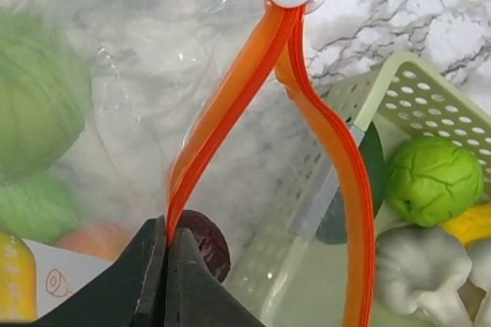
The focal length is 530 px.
Width of the green ball at pixel (433, 175) greater than 10 centimeters?
Answer: nope
depth of the green ball at pixel (433, 175)
Answer: approximately 38.5 centimeters
